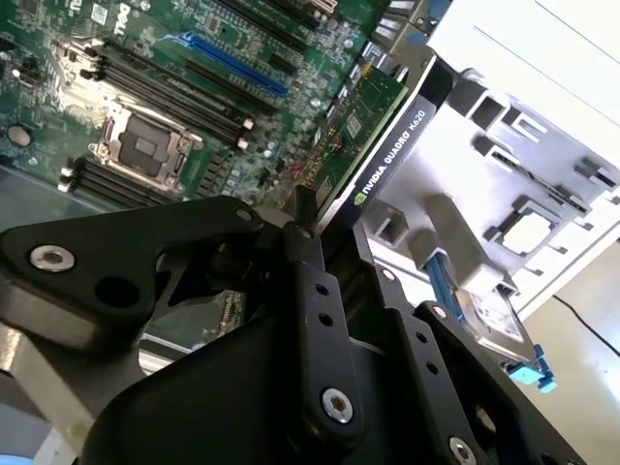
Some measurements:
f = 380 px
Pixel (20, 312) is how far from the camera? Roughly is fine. It's 61 millimeters away.
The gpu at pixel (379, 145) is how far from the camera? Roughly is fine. It's 123 millimeters away.
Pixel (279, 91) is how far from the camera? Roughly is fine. It's 353 millimeters away.
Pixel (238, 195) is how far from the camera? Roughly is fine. It's 412 millimeters away.
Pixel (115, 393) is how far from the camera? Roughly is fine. It's 62 millimeters away.
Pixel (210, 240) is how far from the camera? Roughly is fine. It's 94 millimeters away.
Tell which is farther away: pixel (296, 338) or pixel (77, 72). I think pixel (77, 72).
